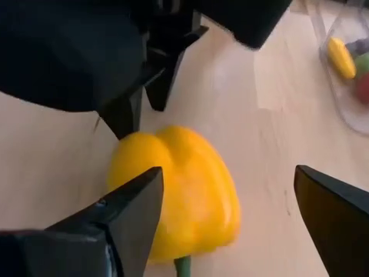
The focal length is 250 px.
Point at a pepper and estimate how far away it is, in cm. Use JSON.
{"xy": [177, 193], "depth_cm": 12.7}
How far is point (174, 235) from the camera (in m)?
0.119
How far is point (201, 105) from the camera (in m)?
0.232
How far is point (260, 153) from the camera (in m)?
0.218
